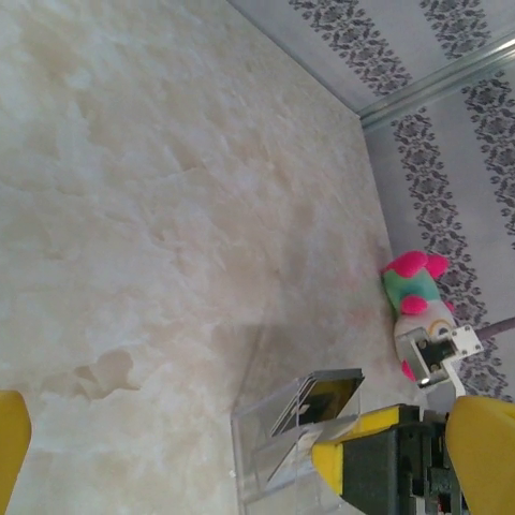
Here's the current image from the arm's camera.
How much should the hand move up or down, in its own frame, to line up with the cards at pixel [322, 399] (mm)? Move 170 mm down.
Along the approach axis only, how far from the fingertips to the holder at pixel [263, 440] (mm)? 156 mm more.
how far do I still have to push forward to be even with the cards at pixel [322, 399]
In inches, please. Roughly 7.1 in.
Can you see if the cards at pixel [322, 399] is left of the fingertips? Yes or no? no
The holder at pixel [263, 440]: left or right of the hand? My answer: right.
